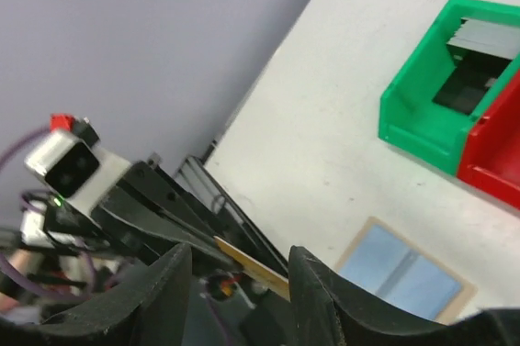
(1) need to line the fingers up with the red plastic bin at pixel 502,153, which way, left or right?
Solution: Right, judging by the image.
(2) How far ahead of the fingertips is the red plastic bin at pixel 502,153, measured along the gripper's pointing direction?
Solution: 237 millimetres more.
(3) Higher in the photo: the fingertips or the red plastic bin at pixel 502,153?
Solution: In the photo, the red plastic bin at pixel 502,153 appears higher than the fingertips.
